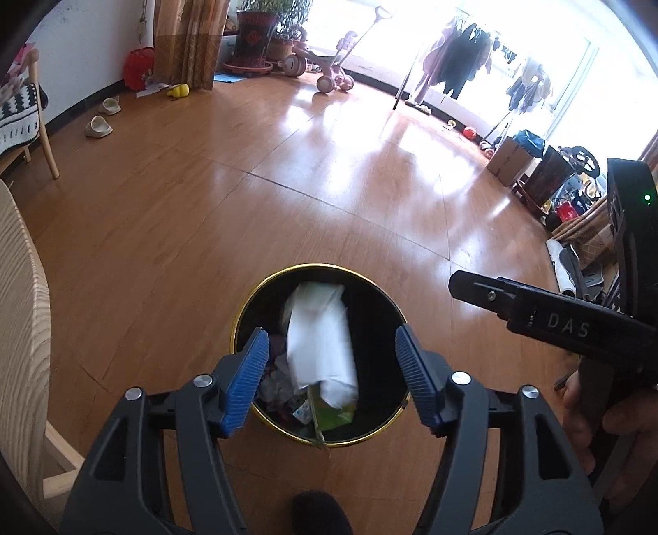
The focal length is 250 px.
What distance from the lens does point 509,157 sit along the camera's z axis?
5.244 ft

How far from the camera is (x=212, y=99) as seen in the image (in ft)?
3.716

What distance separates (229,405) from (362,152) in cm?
126.7

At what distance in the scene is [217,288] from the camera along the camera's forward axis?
0.555 metres

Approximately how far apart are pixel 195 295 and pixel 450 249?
0.890 meters

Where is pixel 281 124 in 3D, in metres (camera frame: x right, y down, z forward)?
(-0.245, -0.715, 1.112)

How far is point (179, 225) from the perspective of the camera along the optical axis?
2.020 ft

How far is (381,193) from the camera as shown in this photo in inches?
38.59

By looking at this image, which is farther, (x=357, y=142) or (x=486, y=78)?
(x=486, y=78)

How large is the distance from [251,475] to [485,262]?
44.21 inches

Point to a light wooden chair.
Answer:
(21, 329)

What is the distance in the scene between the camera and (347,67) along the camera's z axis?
216.2 centimetres

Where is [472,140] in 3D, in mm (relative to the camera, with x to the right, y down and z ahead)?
(1633, -1437, 2291)

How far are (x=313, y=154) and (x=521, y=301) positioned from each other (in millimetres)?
1057

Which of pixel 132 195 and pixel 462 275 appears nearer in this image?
pixel 462 275

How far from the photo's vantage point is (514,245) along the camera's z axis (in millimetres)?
1181

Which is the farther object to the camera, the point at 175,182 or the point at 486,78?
the point at 486,78

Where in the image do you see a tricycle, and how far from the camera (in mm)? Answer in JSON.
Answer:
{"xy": [325, 66], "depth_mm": 1526}

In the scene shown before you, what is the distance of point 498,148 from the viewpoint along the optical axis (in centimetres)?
165.3
